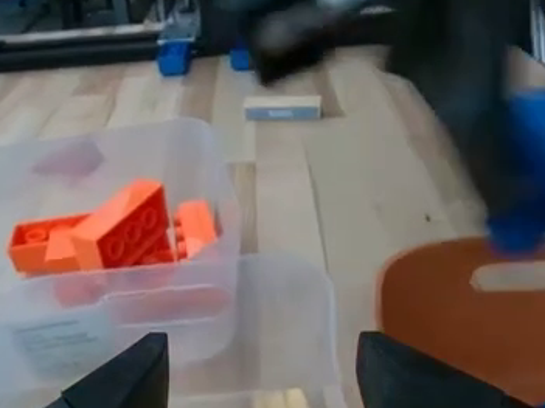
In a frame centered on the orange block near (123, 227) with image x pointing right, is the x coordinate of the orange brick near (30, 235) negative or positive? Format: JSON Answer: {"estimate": "negative"}
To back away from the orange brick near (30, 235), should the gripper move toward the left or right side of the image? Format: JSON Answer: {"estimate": "right"}
